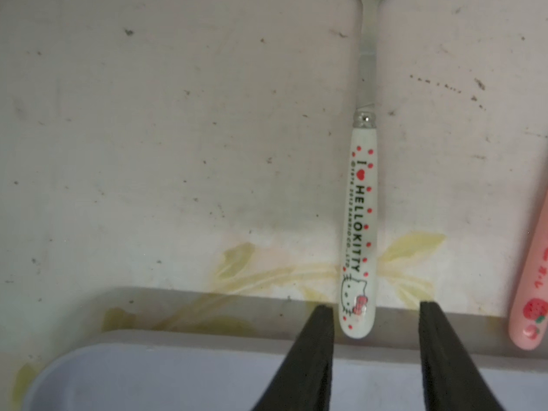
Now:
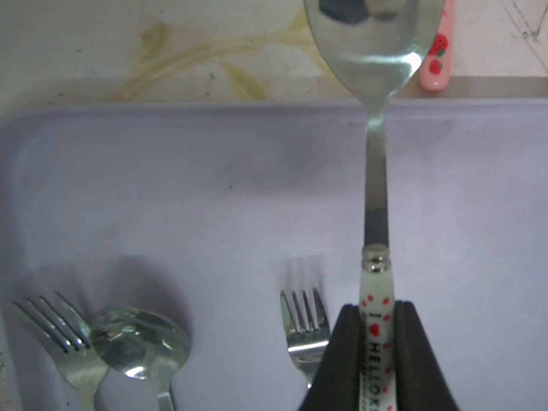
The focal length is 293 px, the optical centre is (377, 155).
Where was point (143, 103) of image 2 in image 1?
[213, 318]
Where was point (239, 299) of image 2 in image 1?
out of view
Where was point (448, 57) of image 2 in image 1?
[546, 318]
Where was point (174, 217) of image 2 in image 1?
out of view
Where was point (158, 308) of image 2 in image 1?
out of view
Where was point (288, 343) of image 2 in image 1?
out of view
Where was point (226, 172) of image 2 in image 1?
hidden
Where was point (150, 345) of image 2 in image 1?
out of view
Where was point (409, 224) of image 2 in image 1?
out of view
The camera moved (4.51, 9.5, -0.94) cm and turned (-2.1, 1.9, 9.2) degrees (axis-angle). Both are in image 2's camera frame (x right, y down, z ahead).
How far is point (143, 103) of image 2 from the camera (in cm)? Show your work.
In image 1: (213, 318)
Lens distortion: small, but non-square pixels can throw off triangulation
Depth by eye ~ 13.6 cm
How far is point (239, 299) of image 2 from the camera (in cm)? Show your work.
In image 1: out of view, so can't triangulate
Depth by eye ~ 15.4 cm
